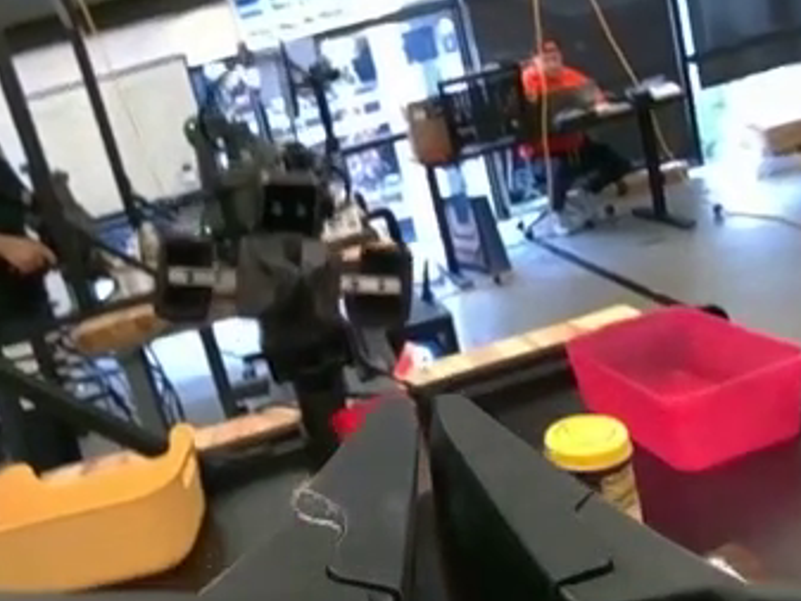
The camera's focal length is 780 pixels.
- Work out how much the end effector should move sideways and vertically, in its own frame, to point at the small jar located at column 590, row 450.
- 4.7 inches to the right / 7.1 inches down
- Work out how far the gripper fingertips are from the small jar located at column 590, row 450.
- 14.3 inches
